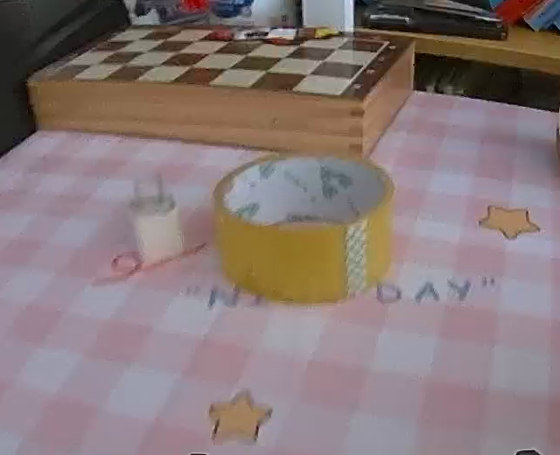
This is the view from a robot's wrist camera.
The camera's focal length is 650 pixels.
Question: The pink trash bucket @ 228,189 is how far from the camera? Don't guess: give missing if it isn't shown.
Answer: missing

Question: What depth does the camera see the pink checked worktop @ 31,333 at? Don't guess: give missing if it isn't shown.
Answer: 310 mm

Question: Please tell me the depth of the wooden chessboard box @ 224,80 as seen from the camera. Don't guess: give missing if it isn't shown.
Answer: 447 mm

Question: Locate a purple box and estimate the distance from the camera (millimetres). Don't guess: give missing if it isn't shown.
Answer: missing

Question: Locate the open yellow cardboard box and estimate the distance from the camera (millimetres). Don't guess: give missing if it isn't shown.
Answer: missing

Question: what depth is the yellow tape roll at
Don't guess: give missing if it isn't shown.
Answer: 294 mm

